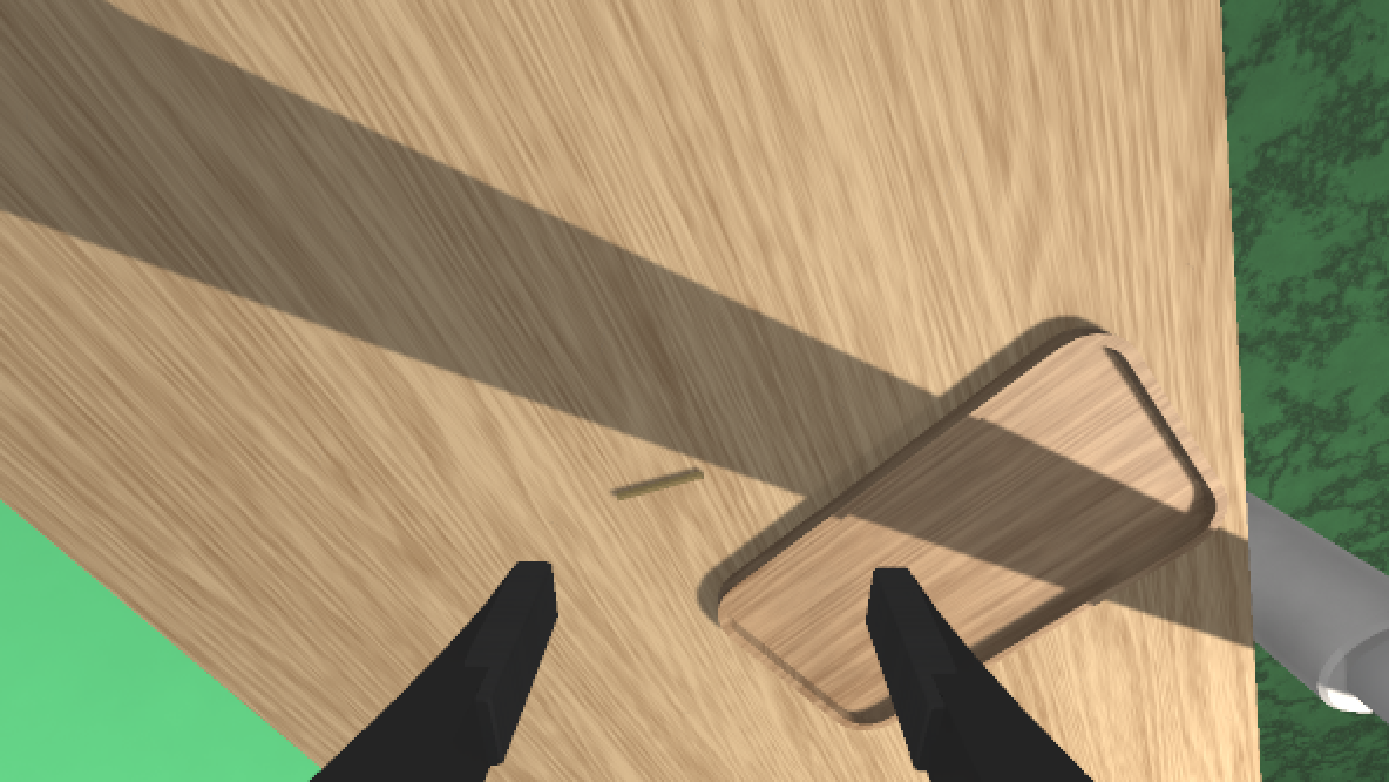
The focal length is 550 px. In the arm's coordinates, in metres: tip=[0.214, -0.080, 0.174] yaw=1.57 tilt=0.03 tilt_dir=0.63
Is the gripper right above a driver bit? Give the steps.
Driver bit: at (660, 484)
Going straight down, the gripper lands at: (710, 350)
Error right in the image ≈ -0.026 m
Error up in the image ≈ -0.077 m
Image right, in the arm's axes = (cos(yaw), sin(yaw)) = (cos(1.57), sin(1.57)) = (0.001, 1.000)
Image up, in the arm's axes = (-sin(yaw), cos(yaw)) = (-1.000, 0.001)
Move = error right * image right + error up * image up = -0.026 * (0.001, 1.000) + (-0.077) * (-1.000, 0.001) = (0.077, -0.026) m
Target = tip + move = (0.214, -0.080) + (0.077, -0.026) = (0.291, -0.106) m
Distance to move = sqrt(0.077^2 + (-0.026)^2) = 0.081 m
Lined up (within 0.02 m)? 0.081 >= 0.02, so no
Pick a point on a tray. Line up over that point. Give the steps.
Tray: at (986, 524)
Going straight down, the gripper lands at: (710, 350)
Error right in the image ≈ 0.165 m
Error up in the image ≈ -0.103 m
Image right, in the arm's axes = (cos(yaw), sin(yaw)) = (cos(1.57), sin(1.57)) = (0.001, 1.000)
Image up, in the arm's axes = (-sin(yaw), cos(yaw)) = (-1.000, 0.001)
Move = error right * image right + error up * image up = 0.165 * (0.001, 1.000) + (-0.103) * (-1.000, 0.001) = (0.103, 0.165) m
Target = tip + move = (0.214, -0.080) + (0.103, 0.165) = (0.317, 0.085) m
Distance to move = sqrt(0.103^2 + 0.165^2) = 0.195 m
Lined up already (within 0.02 m)? 0.195 >= 0.02, so no
